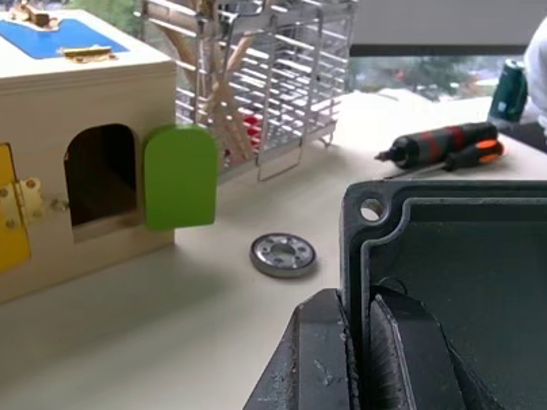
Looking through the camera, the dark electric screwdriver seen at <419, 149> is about 538 millimeters away.
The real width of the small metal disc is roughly 48 millimeters.
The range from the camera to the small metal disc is 393 millimeters.
